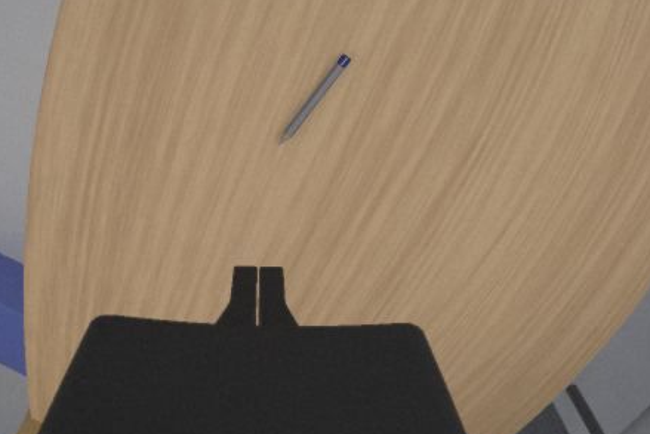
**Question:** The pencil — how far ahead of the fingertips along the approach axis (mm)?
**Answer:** 175 mm

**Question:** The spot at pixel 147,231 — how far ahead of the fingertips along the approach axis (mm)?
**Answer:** 190 mm

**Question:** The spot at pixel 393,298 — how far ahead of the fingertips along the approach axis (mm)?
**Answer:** 186 mm

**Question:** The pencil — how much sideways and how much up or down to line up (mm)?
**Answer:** right by 43 mm; up by 39 mm

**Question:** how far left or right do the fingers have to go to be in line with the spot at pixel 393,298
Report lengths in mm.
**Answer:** right by 138 mm

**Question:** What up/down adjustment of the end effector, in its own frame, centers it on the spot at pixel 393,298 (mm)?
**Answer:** down by 173 mm

